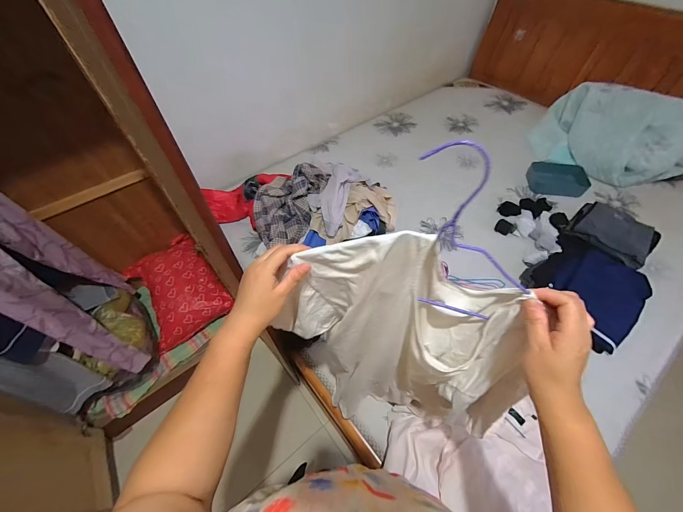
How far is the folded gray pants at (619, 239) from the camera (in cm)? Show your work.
Edges: (576, 213), (651, 252)
Physical span: about 35.2 cm
Span in the image = sqrt((651 - 576)^2 + (252 - 213)^2) = 85 px
Focal length: about 290 px
Distance from the camera = focal length * physical span / span in the image = 290 * 35.2 / 85 = 120.1 cm
